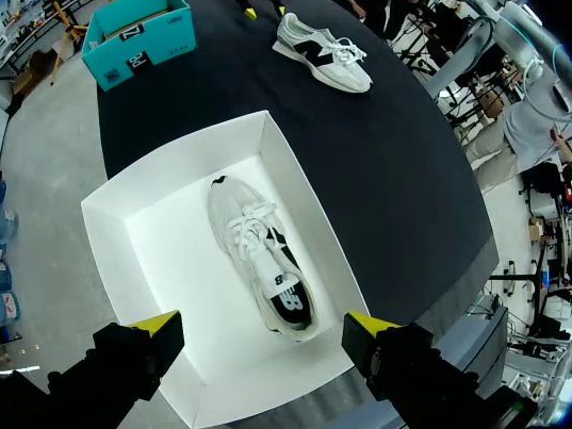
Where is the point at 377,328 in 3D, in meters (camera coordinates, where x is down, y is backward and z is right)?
(0.049, -0.085, 0.042)

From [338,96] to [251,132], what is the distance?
30.2 cm

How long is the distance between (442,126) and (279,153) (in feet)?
2.063

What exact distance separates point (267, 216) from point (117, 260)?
252 mm

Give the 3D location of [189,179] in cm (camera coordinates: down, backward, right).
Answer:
(-6.5, -37.6, -17.3)

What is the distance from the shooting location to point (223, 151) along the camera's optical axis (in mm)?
353

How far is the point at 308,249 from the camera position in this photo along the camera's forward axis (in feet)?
1.313

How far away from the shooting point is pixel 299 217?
371mm

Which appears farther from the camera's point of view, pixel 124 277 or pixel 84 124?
pixel 84 124

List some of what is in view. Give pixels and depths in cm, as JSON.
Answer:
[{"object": "dark side logo", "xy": [288, 252], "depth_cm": 33.8}]

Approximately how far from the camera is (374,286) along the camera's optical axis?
0.426 meters

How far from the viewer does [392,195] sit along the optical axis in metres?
0.474

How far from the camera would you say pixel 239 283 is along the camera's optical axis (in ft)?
1.236

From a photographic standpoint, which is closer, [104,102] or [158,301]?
[158,301]

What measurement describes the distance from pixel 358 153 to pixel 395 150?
0.119 m

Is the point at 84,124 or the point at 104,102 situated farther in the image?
the point at 84,124

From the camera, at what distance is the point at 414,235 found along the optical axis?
0.468 metres

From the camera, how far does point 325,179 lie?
0.448m
